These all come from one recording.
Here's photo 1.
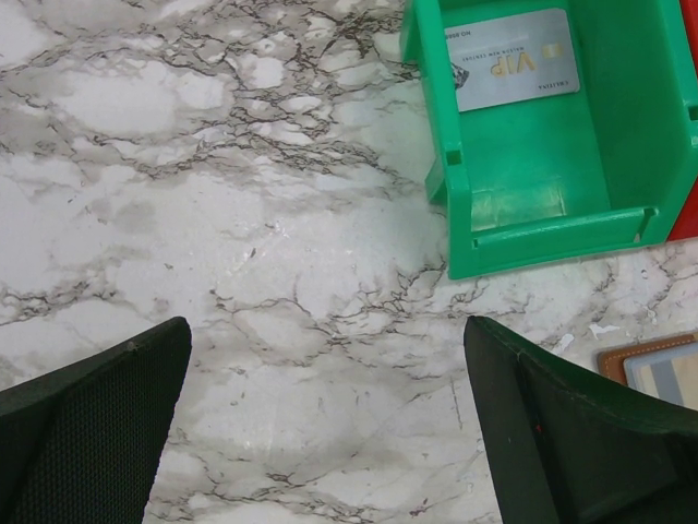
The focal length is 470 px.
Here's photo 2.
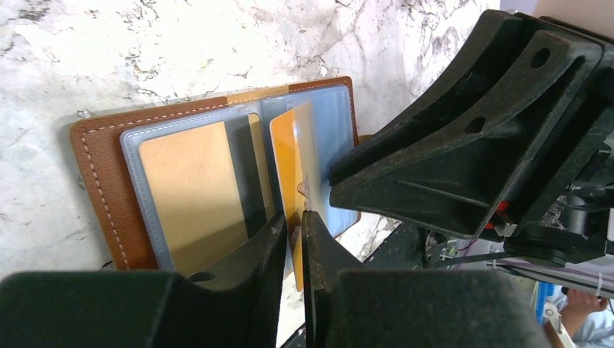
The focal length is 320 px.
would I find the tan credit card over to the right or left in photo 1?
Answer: Right
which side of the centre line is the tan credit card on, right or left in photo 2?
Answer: Left
